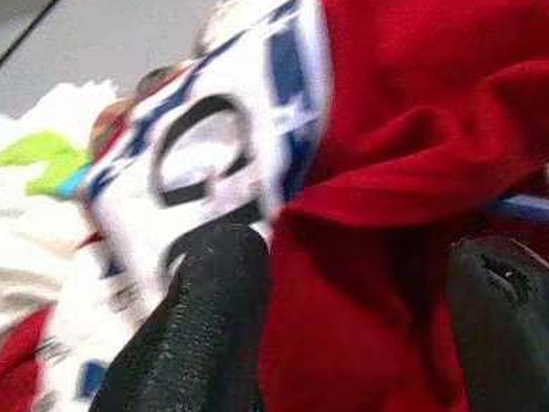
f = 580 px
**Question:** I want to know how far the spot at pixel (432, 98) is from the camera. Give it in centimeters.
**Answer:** 14.9

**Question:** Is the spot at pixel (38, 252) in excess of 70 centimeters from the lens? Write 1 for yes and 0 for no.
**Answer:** 0

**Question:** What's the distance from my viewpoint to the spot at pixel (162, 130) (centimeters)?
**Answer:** 17.7

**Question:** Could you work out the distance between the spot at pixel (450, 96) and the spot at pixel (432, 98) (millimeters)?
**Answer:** 5

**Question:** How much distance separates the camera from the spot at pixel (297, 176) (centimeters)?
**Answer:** 14.9

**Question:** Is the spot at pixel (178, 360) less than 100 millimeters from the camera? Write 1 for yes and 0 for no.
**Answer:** 1

